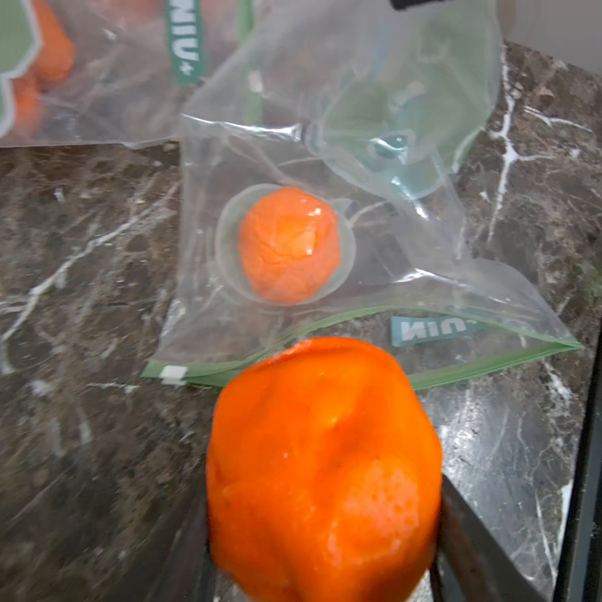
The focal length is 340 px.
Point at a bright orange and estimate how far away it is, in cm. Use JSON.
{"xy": [324, 460], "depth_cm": 7.6}
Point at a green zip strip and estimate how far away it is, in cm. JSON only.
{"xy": [217, 372], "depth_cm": 22.6}
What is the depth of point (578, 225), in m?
0.299
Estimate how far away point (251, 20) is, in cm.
25.8
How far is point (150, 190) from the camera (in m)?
0.290
